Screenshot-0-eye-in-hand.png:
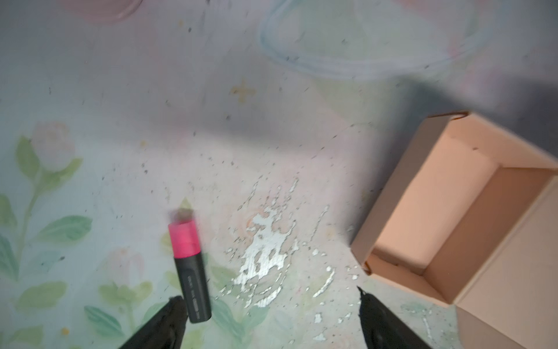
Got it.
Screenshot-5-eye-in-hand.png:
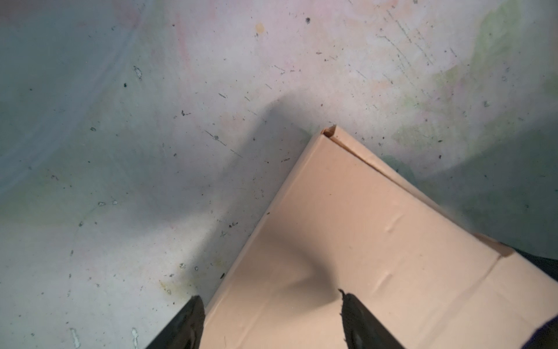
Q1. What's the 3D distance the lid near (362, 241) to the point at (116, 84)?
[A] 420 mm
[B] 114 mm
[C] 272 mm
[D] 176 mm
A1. D

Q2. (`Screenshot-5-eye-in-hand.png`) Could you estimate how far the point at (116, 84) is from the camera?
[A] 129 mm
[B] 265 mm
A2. A

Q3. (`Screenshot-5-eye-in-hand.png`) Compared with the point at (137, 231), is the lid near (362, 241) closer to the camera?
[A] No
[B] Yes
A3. B

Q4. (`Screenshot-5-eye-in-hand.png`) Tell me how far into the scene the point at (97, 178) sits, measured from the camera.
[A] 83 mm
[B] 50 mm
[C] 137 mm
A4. C

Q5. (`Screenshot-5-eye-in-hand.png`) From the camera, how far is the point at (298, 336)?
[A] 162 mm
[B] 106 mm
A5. B

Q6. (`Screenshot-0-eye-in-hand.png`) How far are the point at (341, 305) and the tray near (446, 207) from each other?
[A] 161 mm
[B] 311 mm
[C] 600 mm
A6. A

